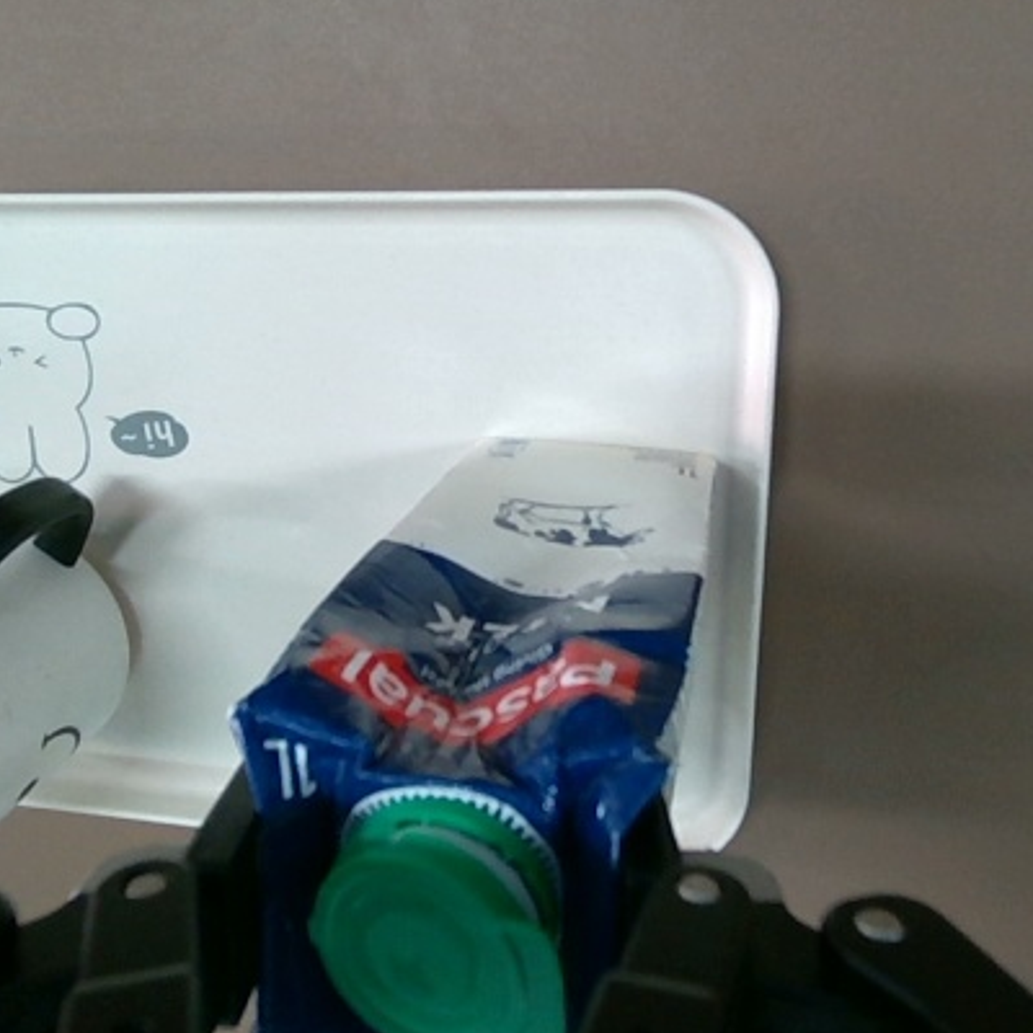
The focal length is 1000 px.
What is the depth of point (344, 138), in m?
0.304
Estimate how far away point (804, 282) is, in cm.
29.1
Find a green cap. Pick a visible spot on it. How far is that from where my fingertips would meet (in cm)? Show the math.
Where the fingertips would meet: at (457, 804), depth ≈ 16.4 cm
Green cap: at (440, 902), depth ≈ 12.2 cm
Forward = object depth - fingertip depth = 12.2 - 16.4 = -4.2 cm
Right of the fingertips ≈ 0.1 cm
Down from the fingertips ≈ -0.3 cm
Total distance = sqrt(forward^2 + right^2 + down^2) = sqrt((-4.2)^2 + 0.1^2 + (-0.3)^2) = 4.2 cm
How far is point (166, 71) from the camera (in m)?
0.309
